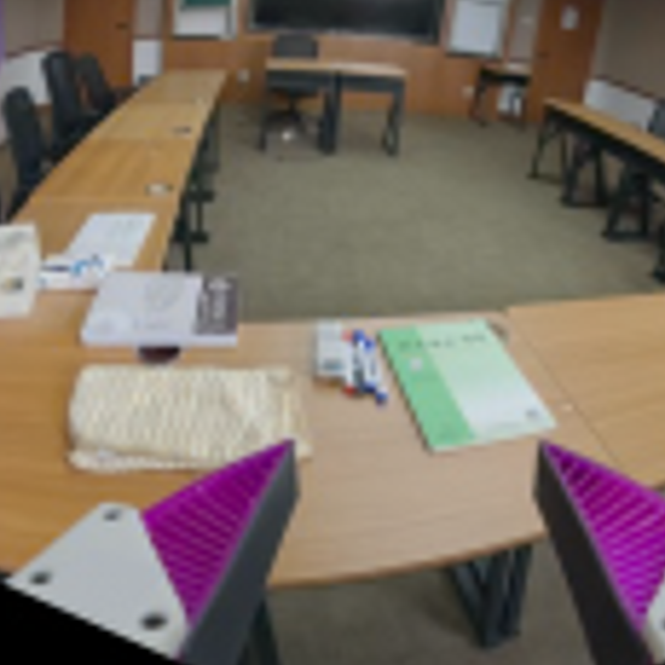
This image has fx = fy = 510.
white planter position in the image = not in frame
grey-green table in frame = no
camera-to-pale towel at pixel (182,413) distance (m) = 0.68
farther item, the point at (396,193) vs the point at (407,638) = point at (396,193)
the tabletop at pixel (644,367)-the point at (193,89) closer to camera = tabletop at pixel (644,367)
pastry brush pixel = not found
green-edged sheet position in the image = (465,384)
